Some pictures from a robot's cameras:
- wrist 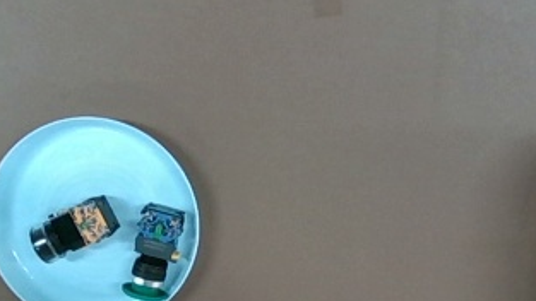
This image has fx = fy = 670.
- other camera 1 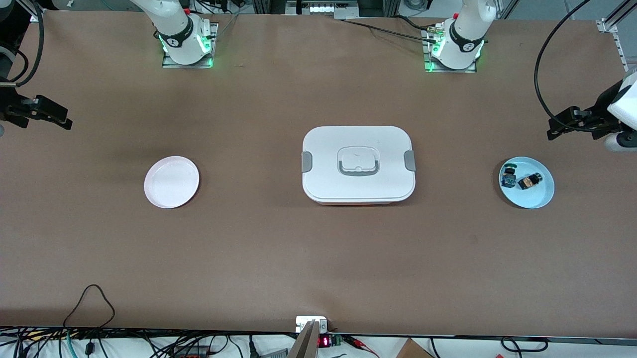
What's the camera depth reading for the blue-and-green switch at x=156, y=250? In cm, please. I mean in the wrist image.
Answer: 55.4 centimeters.
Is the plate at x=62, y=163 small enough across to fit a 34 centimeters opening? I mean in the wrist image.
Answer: Yes.
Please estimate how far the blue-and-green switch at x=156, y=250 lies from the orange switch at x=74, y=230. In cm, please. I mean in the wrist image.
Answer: 7.1 centimeters.
